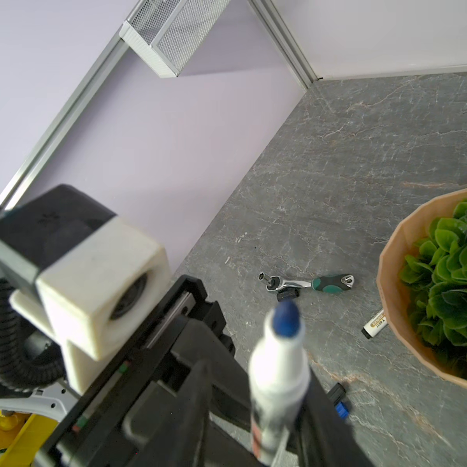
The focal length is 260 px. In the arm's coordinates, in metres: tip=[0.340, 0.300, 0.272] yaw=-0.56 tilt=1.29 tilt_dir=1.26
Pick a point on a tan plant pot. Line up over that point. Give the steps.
Tan plant pot: pixel (411, 230)
Spot straight below the gripper: (432, 434)
Offset right in the picture ≈ 0.063 m (measured in the arm's xy plane; from this camera angle, the point appears left of the landing spot)
Offset up in the picture ≈ 0.124 m
Picture right, in the arm's axes = (cos(yaw), sin(yaw)) = (cos(-0.56), sin(-0.56)) = (0.847, -0.531)
Picture up, in the arm's axes = (-sin(yaw), cos(yaw)) = (0.531, 0.847)
Move = offset right × picture right + offset up × picture up = 0.063 × (0.847, -0.531) + 0.124 × (0.531, 0.847) = (0.119, 0.072) m
Goal = tip + move = (0.340, 0.300) + (0.119, 0.072) = (0.459, 0.372) m
Distance to move = √(0.119² + 0.072²) = 0.139 m
Lined up before moving (within 0.02 m)? 0.139 ≥ 0.02, so no
